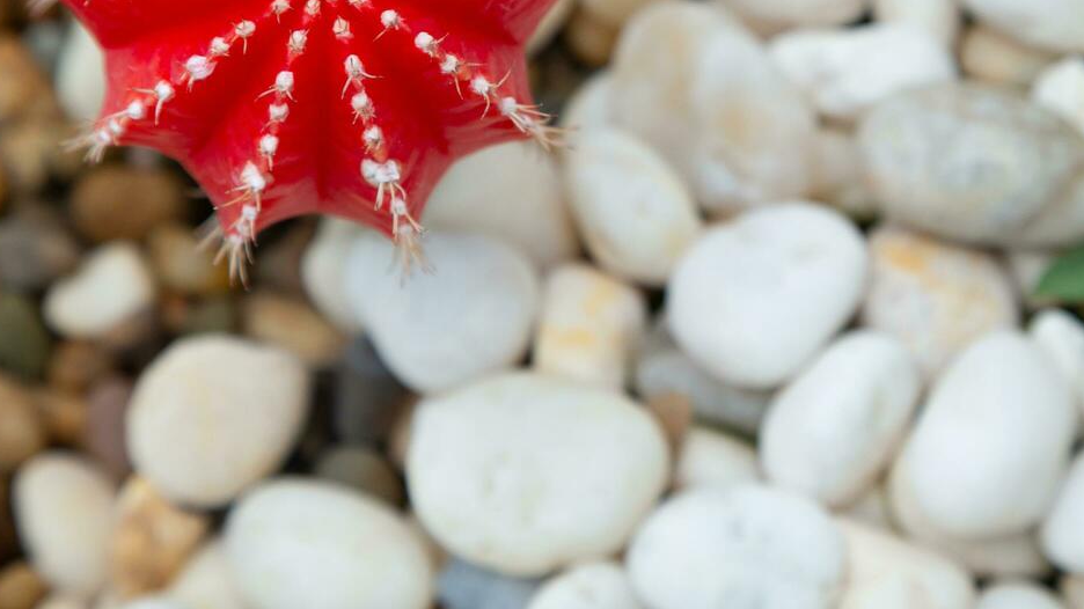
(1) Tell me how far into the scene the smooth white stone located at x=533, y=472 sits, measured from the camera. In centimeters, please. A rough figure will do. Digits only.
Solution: 26
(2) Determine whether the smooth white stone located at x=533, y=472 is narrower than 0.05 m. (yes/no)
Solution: yes
